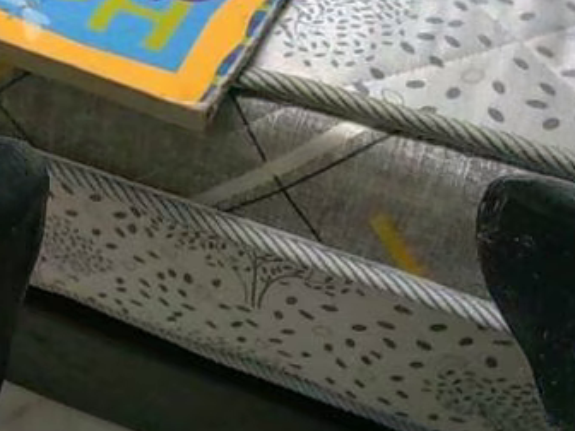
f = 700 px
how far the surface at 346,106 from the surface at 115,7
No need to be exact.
A string stretched from the surface at 346,106 to the surface at 115,7 would measure 11 centimetres.
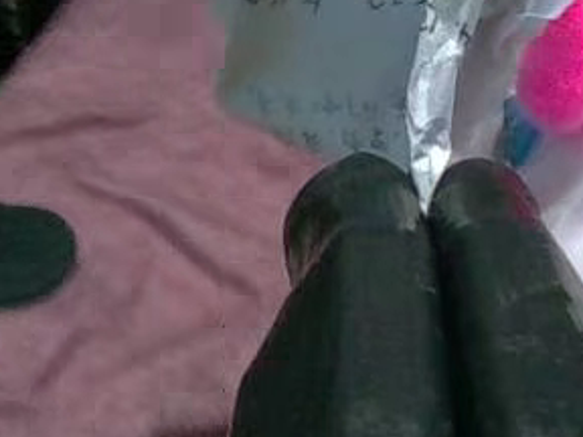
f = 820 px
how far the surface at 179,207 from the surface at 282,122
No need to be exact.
A string stretched from the surface at 179,207 to the surface at 282,122 would measure 43 centimetres.
